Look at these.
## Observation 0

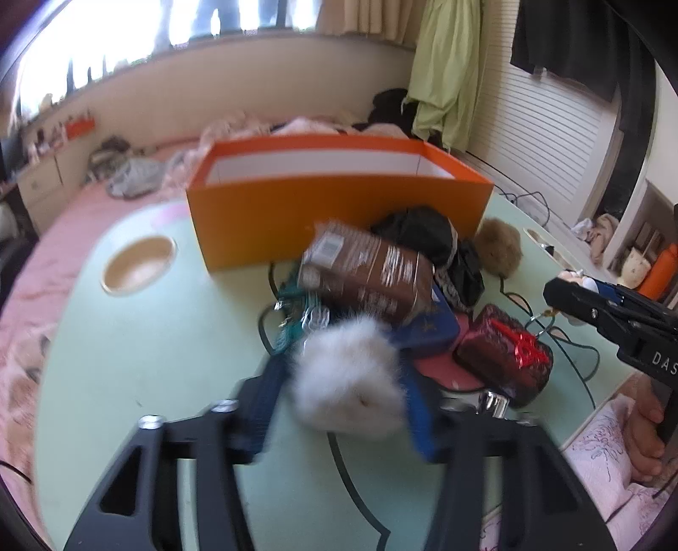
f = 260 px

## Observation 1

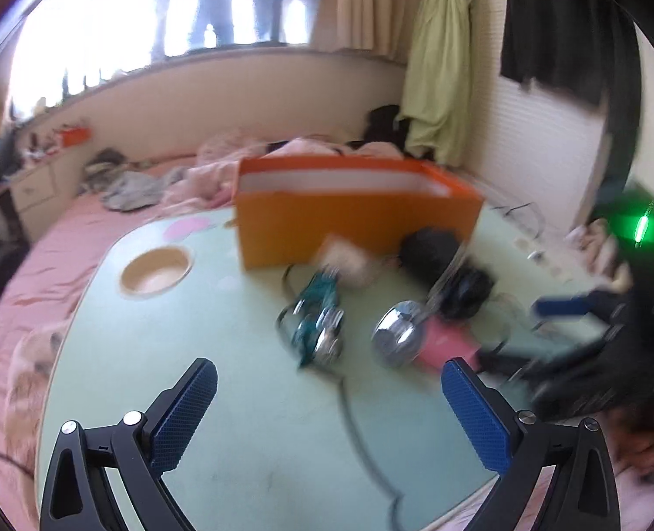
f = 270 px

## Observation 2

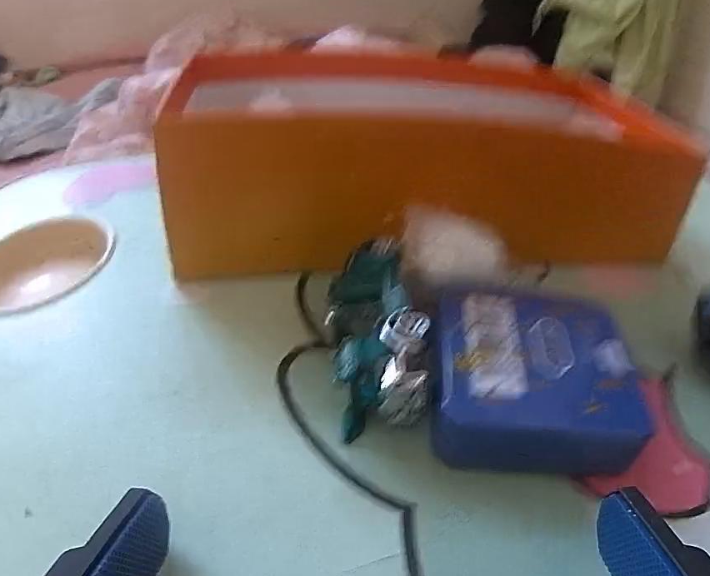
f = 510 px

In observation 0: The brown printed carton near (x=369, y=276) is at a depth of 11.8 centimetres.
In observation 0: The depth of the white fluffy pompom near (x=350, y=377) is 8.9 centimetres.
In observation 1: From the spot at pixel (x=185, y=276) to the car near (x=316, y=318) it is 12.5 centimetres.
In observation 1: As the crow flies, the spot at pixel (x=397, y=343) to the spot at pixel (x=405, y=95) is 115.6 centimetres.
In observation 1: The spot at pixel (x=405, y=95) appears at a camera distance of 93.9 centimetres.
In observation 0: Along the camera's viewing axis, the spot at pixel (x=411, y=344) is 12.2 centimetres out.
